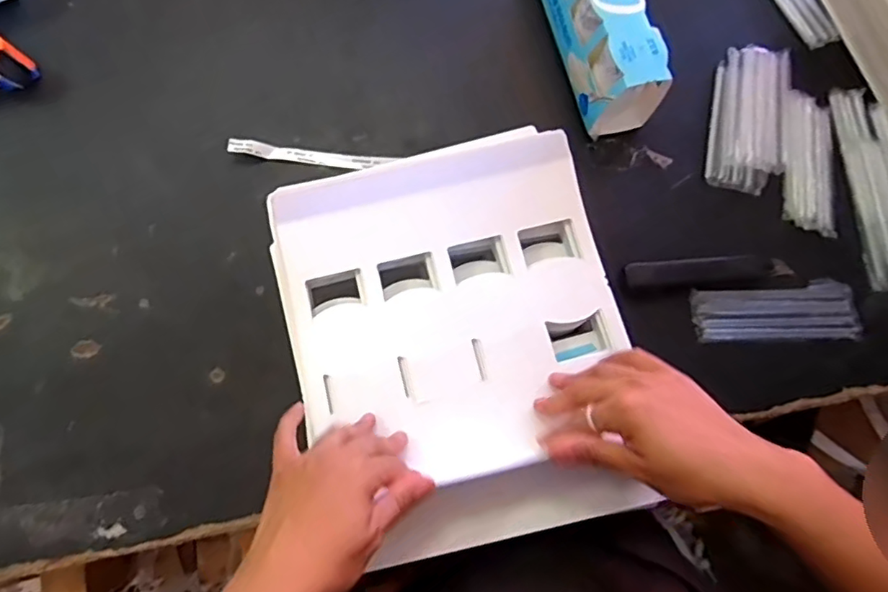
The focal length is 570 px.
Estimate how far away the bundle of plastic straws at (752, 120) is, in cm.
63.6
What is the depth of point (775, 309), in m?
0.56
